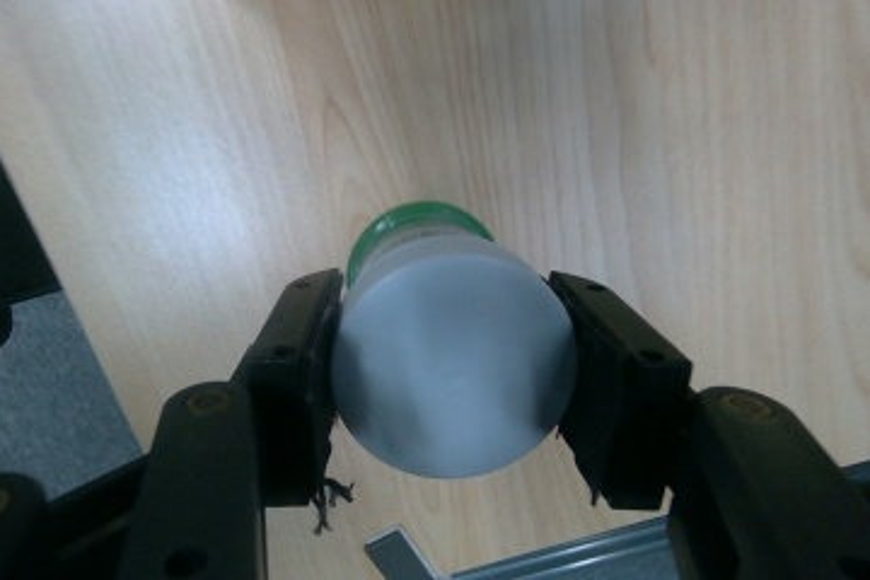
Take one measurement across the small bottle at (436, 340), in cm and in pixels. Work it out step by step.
True size ≈ 4.0 cm
Endpoints: (341, 323), (574, 365)
Size in pixels = √((574 − 341)² + (365 − 323)²) = 237 px
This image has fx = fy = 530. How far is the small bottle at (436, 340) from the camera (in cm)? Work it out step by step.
Distance = focal length × true size ÷ size in pixels = 530 × 4.0 ÷ 237 = 8.9 cm
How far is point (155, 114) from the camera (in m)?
0.195
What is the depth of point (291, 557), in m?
0.262
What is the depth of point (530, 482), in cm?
26.2
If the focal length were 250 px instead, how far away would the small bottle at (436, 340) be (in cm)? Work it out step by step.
Distance = focal length × true size ÷ size in pixels = 250 × 4.0 ÷ 237 = 4.2 cm
